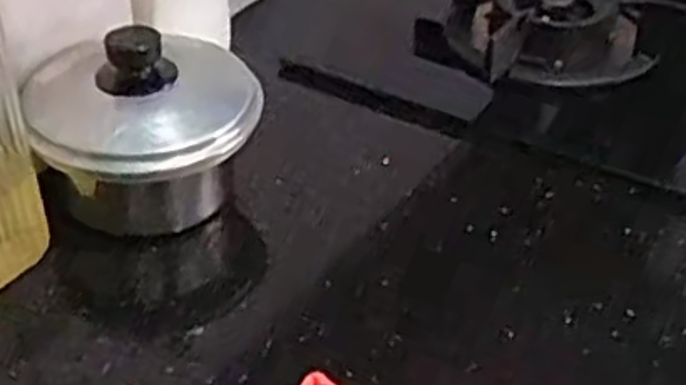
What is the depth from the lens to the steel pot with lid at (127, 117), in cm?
67.4
